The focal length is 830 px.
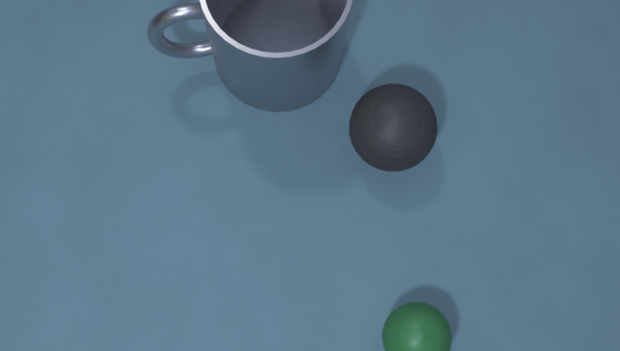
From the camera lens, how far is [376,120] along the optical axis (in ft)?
1.680

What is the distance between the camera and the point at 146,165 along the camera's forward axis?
0.556 m

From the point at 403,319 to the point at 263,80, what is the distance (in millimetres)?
167

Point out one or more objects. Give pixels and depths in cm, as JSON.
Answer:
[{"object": "ball", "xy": [417, 329], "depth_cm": 49.5}, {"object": "mug", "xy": [265, 33], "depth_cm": 57.6}]

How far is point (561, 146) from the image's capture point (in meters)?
0.567

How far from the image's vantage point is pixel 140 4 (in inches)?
22.93

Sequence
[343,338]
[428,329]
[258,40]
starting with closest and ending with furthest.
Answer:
[428,329] → [343,338] → [258,40]

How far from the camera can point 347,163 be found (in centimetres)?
56.1

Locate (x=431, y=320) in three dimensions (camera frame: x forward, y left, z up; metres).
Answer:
(0.498, -0.072, -0.087)

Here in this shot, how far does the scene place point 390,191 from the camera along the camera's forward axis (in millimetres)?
557

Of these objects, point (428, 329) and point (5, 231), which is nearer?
point (428, 329)

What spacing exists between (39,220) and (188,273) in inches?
4.08

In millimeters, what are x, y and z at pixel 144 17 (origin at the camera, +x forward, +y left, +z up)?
(580, 115, 110)

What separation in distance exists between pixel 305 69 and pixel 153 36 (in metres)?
0.095

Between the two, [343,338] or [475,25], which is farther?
[475,25]

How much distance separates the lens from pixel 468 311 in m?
0.540

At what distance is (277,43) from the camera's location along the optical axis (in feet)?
1.884
